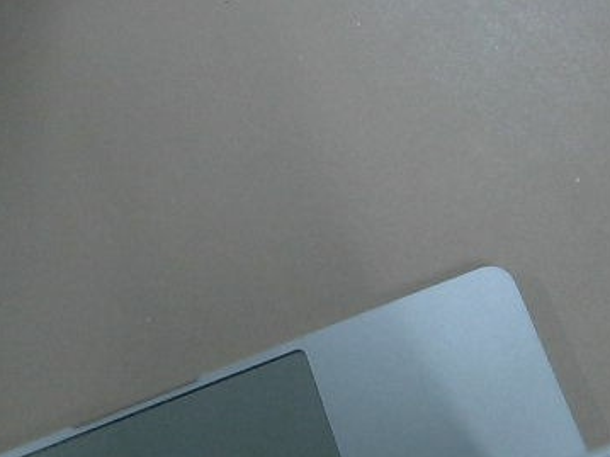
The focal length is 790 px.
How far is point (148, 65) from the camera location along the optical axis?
1.171 feet

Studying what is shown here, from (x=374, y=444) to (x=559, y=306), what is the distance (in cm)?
8.8

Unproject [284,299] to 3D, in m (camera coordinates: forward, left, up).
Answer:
(0.317, 0.008, -0.029)

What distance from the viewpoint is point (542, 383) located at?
28.2cm

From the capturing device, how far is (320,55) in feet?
1.123

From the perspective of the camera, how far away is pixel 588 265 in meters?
0.297

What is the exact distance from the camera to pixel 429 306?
0.975ft

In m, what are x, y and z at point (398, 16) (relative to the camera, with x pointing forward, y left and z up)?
(0.340, -0.041, 0.092)

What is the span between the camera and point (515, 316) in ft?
0.950

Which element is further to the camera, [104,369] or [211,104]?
[211,104]

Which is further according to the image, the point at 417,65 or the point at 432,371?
the point at 417,65

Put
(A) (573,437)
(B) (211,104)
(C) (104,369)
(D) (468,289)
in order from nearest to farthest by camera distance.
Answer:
1. (A) (573,437)
2. (D) (468,289)
3. (C) (104,369)
4. (B) (211,104)

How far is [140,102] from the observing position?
1.159ft

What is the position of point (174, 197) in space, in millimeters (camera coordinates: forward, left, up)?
(338, 55, 13)

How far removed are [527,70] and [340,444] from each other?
16.9 cm

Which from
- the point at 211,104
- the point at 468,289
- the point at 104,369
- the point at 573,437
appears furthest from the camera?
the point at 211,104

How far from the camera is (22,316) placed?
1.109ft

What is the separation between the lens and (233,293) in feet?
1.058

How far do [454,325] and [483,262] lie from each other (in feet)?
0.097

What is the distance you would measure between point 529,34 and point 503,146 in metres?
0.051

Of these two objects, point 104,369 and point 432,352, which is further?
point 104,369

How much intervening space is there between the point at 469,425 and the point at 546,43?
0.161 m

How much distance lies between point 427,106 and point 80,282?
16.2cm
